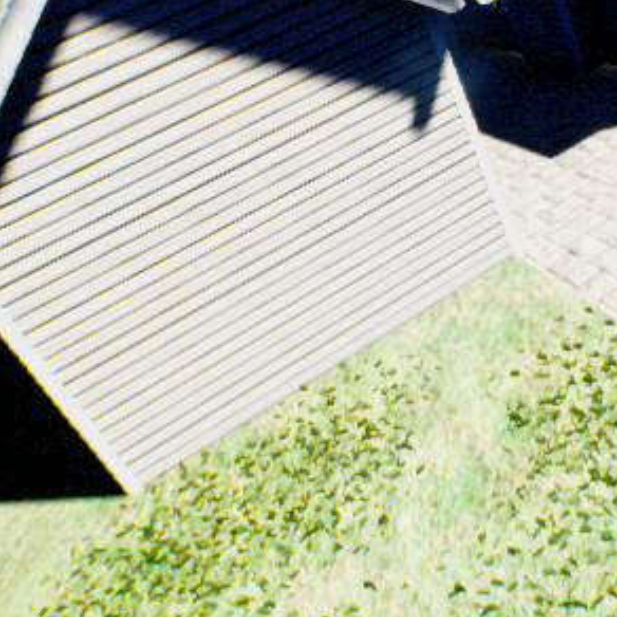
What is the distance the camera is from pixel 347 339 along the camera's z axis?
8.21 meters

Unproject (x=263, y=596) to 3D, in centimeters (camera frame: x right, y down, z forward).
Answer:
(-29, 229, 627)

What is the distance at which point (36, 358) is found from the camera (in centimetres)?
736

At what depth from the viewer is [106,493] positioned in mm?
8535

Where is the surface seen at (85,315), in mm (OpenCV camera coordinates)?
(-2108, -8, 7313)

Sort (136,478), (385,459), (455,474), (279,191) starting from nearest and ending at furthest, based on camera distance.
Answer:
1. (455,474)
2. (385,459)
3. (279,191)
4. (136,478)

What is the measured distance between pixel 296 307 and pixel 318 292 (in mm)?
281

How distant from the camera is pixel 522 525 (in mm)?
5452

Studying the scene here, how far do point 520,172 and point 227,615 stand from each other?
7.06 meters

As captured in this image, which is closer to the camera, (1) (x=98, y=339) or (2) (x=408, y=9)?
(2) (x=408, y=9)

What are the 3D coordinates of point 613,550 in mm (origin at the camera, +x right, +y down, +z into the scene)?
(2192, 1699, 4874)

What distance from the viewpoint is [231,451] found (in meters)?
8.03

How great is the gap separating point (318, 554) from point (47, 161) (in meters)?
4.24

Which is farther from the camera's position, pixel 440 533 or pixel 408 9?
pixel 408 9

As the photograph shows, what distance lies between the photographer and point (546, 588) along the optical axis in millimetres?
4994

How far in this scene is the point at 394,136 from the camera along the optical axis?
730 cm

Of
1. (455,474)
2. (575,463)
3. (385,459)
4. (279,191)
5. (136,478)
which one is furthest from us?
(136,478)

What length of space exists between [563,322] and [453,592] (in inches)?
117

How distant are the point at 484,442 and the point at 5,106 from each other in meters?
5.21

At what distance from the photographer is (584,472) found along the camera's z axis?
18.1 feet

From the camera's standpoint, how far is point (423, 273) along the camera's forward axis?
26.6 feet

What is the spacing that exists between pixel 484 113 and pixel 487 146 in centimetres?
173

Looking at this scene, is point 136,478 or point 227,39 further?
point 136,478
